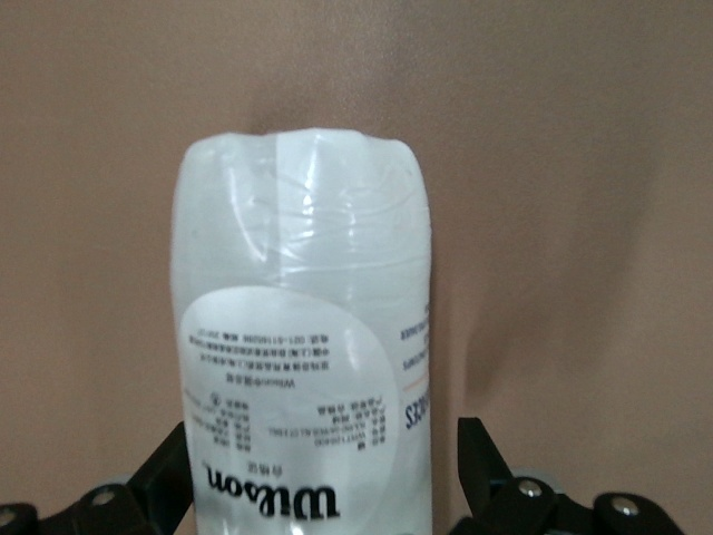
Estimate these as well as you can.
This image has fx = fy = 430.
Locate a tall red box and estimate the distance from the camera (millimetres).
tall red box not visible
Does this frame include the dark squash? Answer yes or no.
no
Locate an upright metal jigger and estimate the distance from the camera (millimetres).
upright metal jigger not found
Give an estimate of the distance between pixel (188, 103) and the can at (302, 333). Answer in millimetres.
114
